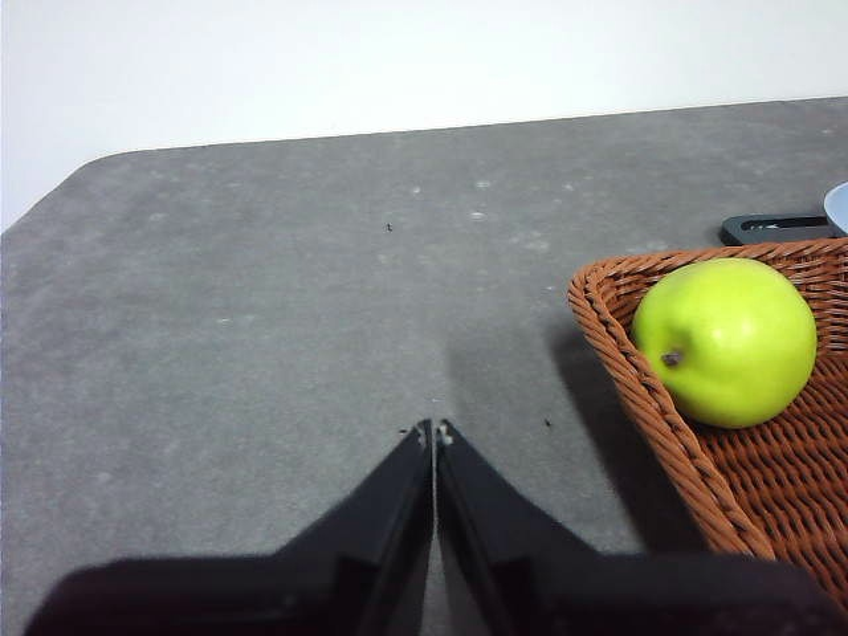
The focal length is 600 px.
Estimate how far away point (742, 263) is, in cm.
26.2
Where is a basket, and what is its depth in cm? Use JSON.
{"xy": [763, 489], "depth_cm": 24.4}
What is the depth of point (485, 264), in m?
0.441
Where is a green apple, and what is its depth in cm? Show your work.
Location: (722, 327)
Opposite edges: (682, 266), (779, 412)
Size in the image = √((779 − 682)² + (412 − 266)²) = 175 px
Physical size ≈ 7.1 cm
Distance = focal length × physical size / size in the image = 600 × 7.1 / 175 = 24.3 cm
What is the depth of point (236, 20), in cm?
63.4
